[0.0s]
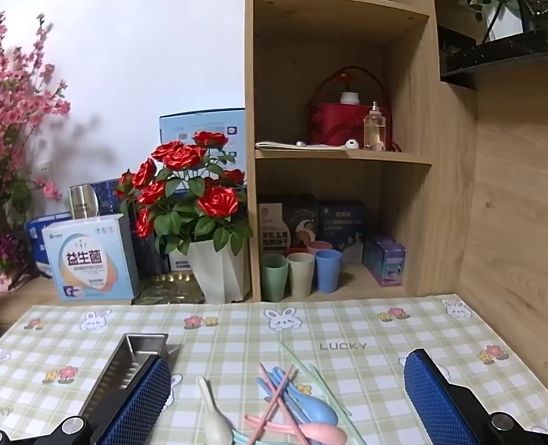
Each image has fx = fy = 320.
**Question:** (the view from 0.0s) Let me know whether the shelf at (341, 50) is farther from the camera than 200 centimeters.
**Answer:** Nope.

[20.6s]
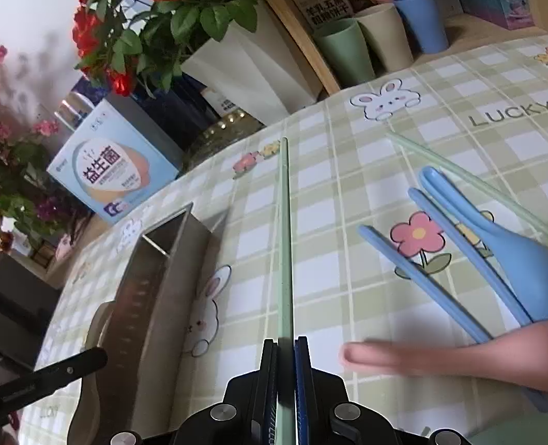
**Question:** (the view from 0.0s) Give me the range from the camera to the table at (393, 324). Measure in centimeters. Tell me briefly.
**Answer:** Approximately 63.0 centimeters.

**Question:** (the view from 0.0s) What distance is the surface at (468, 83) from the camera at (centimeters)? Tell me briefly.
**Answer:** The surface at (468, 83) sits about 62.4 centimeters away.

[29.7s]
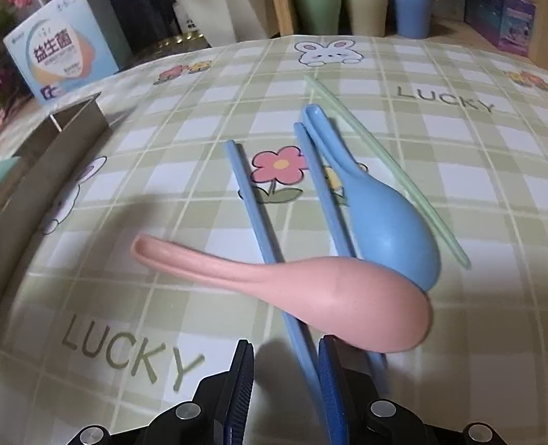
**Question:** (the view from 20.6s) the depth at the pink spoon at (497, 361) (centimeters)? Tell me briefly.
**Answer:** It's roughly 11.1 centimeters from the lens.

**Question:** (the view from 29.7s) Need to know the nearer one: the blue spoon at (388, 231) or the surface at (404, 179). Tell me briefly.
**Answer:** It looks like the blue spoon at (388, 231) is nearer.

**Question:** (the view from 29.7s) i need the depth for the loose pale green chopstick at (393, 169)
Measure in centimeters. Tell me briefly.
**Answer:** 18.0 centimeters, roughly.

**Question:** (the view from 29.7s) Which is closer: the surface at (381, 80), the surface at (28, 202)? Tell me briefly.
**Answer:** The surface at (28, 202) sits closer.

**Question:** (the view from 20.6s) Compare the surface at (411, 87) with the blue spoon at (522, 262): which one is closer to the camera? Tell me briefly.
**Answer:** The blue spoon at (522, 262) is closer.

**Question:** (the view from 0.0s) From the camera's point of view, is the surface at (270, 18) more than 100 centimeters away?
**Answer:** Nope.

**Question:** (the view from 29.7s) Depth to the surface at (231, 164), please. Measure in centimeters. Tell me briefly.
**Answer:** Approximately 20.9 centimeters.

